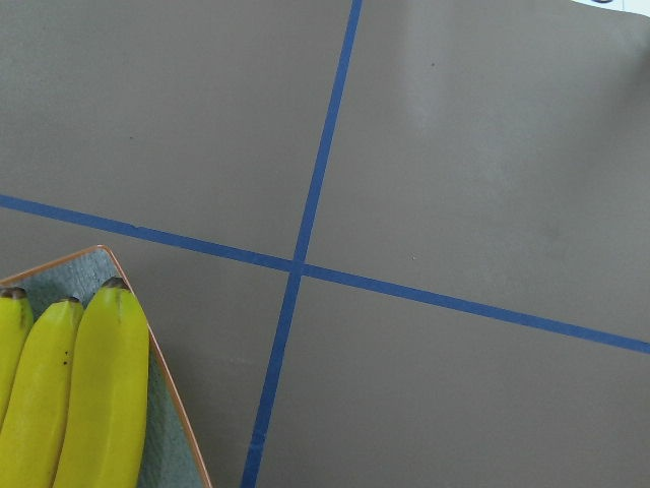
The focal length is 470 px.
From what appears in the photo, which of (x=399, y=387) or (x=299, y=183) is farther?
(x=299, y=183)

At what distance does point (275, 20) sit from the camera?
48.1 cm

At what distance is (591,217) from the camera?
448mm

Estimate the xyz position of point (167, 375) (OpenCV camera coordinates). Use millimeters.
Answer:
(-98, 81, 293)

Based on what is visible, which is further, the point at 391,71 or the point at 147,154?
the point at 391,71

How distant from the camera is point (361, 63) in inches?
18.75

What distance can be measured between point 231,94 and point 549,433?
400 mm

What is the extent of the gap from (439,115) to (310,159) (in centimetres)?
14.1

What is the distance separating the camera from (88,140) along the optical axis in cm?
40.6

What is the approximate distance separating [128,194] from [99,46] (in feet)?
0.52

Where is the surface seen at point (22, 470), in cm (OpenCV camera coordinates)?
(-15.8, 11.7, 24.5)

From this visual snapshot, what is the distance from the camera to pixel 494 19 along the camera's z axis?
20.65 inches

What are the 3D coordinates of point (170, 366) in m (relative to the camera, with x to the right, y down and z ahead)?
(-0.115, 0.090, 0.350)

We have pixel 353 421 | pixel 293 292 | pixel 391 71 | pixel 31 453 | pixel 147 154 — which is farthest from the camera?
pixel 391 71

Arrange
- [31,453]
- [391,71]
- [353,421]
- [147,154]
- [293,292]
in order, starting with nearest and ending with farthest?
1. [31,453]
2. [353,421]
3. [293,292]
4. [147,154]
5. [391,71]

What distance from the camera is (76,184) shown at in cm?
39.1

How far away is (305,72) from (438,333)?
27.7 centimetres

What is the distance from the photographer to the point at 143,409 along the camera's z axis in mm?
277

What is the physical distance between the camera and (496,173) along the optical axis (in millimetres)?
451

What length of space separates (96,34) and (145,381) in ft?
1.13

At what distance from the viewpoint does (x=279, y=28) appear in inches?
18.82

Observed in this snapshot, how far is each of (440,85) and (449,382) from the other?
0.29 metres

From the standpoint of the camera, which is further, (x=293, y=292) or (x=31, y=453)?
(x=293, y=292)
